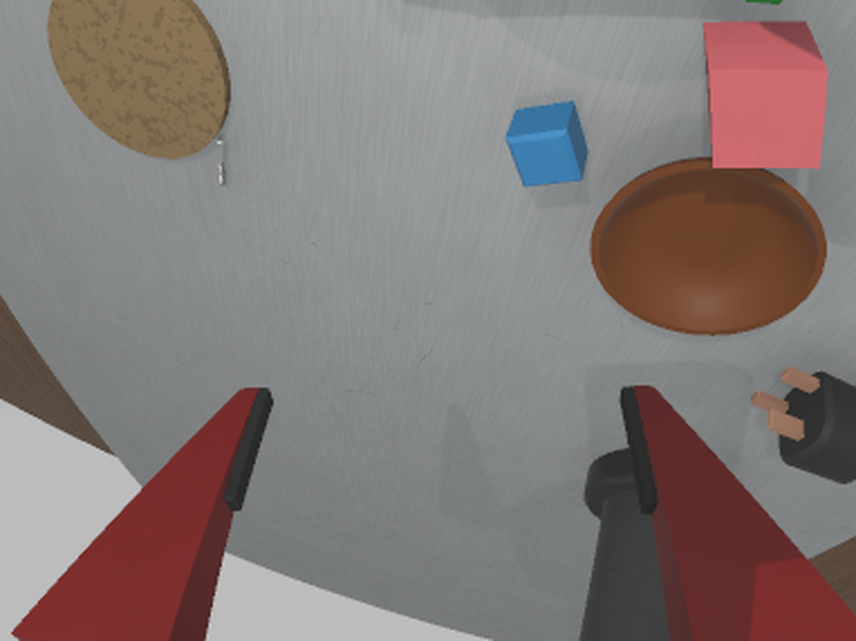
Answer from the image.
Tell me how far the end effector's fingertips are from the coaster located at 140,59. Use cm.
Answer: 18.2 centimeters
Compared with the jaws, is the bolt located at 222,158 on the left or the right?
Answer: Left
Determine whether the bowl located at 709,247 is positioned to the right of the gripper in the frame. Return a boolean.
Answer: True
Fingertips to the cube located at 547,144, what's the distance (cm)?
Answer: 8.8 centimeters
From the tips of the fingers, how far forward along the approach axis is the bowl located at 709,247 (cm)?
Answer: 9.1 centimeters
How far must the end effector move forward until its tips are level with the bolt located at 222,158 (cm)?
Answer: 13.4 centimeters
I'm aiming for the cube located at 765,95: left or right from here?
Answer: Right
